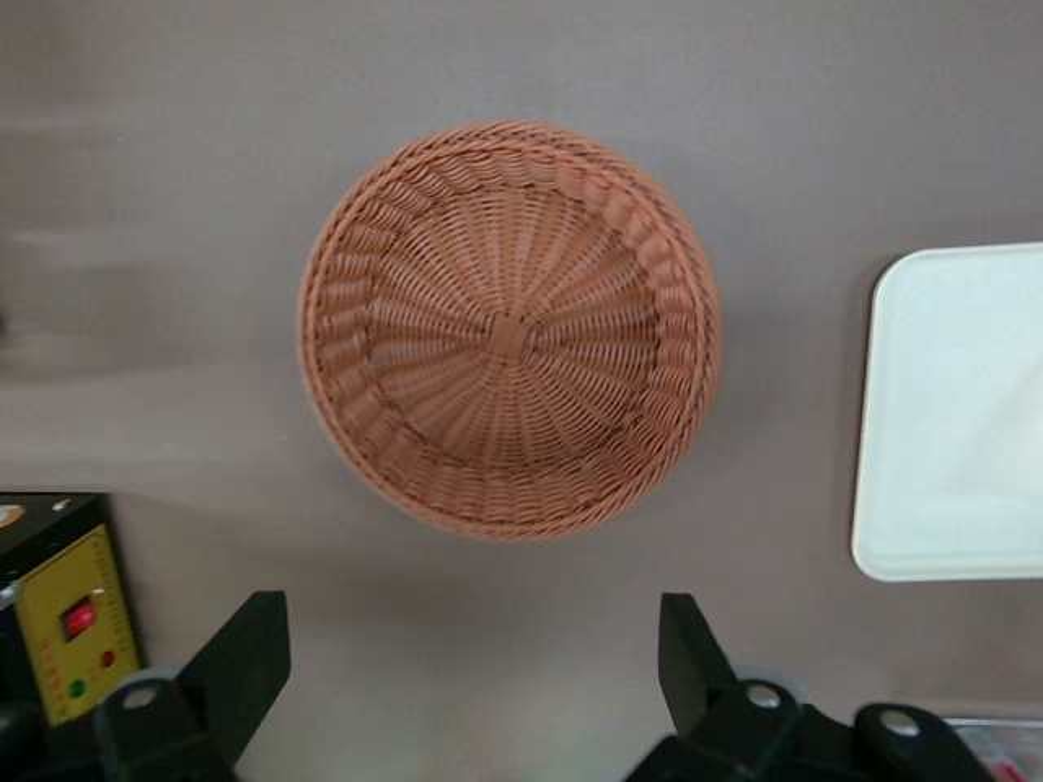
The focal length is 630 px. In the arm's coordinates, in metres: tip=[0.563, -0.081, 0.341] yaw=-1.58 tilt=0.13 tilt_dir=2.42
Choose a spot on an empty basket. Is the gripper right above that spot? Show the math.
Empty basket: pixel (507, 329)
Spot straight below the gripper: (542, 356)
Error right in the picture ~ -0.026 m
Error up in the picture ~ 0.020 m
Picture right, in the arm's axes = (cos(yaw), sin(yaw)) = (cos(-1.58), sin(-1.58)) = (-0.009, -1.000)
Picture up, in the arm's axes = (-sin(yaw), cos(yaw)) = (1.000, -0.009)
Move = error right * picture right + error up * picture up = -0.026 * (-0.009, -1.000) + 0.020 * (1.000, -0.009) = (0.020, 0.026) m
Target = tip + move = (0.563, -0.081) + (0.020, 0.026) = (0.583, -0.055) m
Distance to move = sqrt(0.020**2 + 0.026**2) = 0.033 m
Lined up (within 0.02 m)? 0.033 >= 0.02, so no
